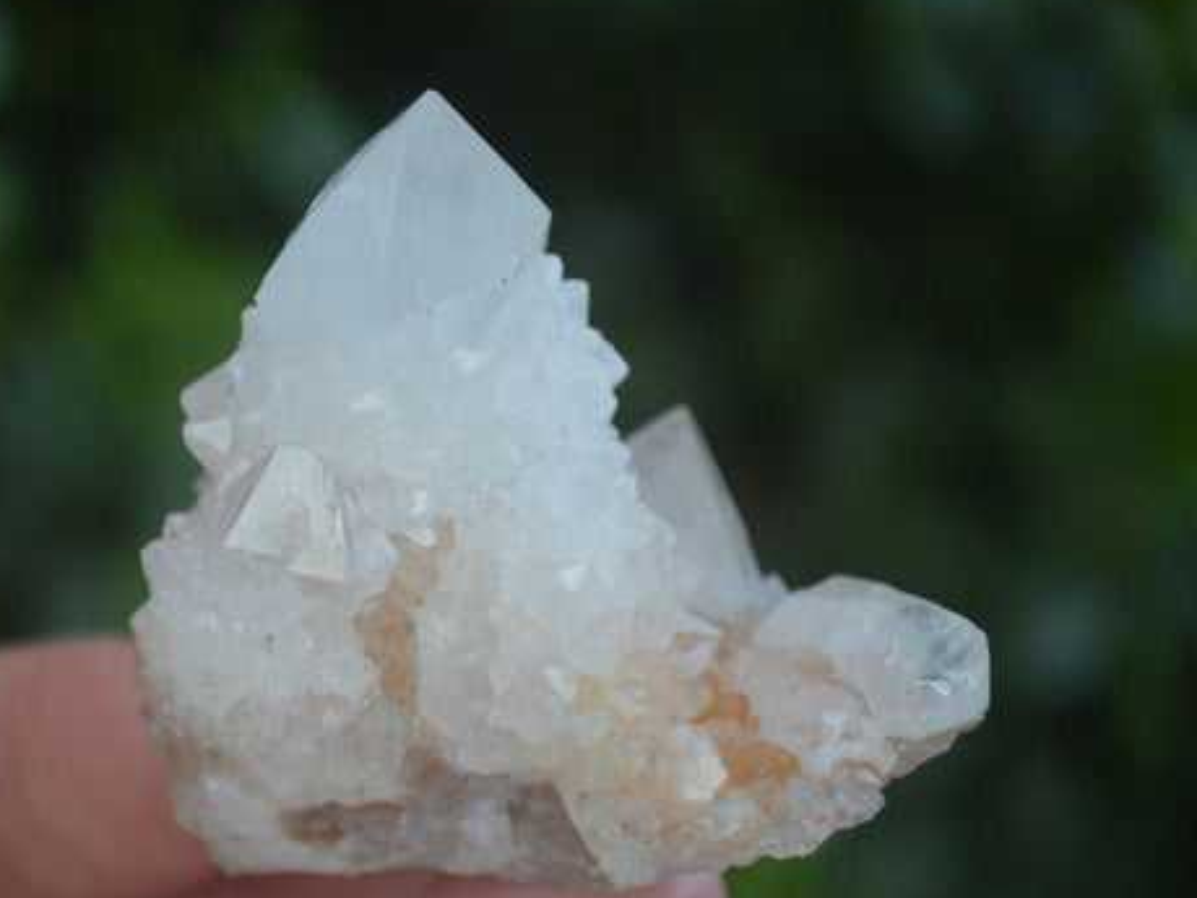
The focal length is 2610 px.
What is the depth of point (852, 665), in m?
0.17
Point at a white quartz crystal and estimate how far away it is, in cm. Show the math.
Position in the image: (495, 579)
Opposite edges: (230, 360), (815, 844)
Apparent size = √((815 − 230)² + (844 − 360)²) = 759 px
Real size ≈ 4.9 cm
Depth = focal length × real size / apparent size = 2610 × 4.9 / 759 = 16.8 cm
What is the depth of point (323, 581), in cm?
16.5
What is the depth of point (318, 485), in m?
0.16
